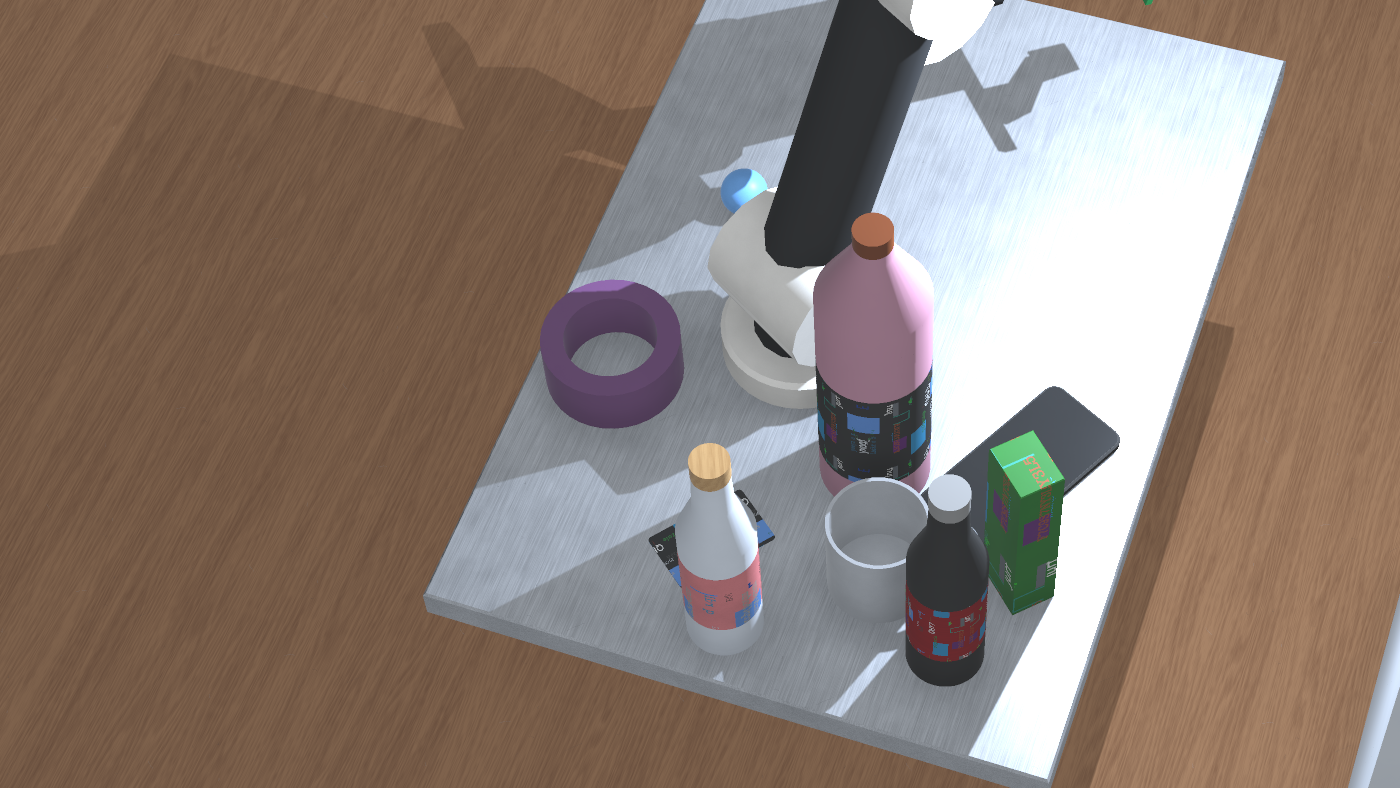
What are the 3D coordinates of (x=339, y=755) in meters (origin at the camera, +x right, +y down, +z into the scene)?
(-0.383, 0.384, 3.053)

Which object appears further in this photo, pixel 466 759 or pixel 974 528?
pixel 466 759

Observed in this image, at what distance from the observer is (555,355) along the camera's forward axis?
90.62 inches

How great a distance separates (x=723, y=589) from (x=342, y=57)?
164.8 centimetres

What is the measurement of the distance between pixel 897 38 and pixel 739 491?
0.408 metres

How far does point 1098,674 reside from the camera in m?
3.056

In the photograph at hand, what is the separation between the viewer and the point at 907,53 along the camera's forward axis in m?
2.082

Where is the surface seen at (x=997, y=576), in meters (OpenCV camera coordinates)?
(0.227, 0.139, 2.197)

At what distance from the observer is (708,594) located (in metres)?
2.121

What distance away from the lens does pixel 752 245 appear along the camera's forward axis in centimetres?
224.0

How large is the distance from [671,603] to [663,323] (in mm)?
236

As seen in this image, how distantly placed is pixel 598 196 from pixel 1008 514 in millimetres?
1426

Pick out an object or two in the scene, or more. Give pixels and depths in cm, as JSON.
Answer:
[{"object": "mug", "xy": [872, 546], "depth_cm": 223.9}, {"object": "ball", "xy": [741, 188], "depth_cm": 239.8}]

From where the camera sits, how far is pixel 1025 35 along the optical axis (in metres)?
2.521

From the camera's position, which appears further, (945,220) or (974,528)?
(945,220)

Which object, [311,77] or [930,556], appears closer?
[930,556]

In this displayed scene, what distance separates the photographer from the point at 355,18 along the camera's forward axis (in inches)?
142.75

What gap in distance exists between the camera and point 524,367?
331.6 centimetres
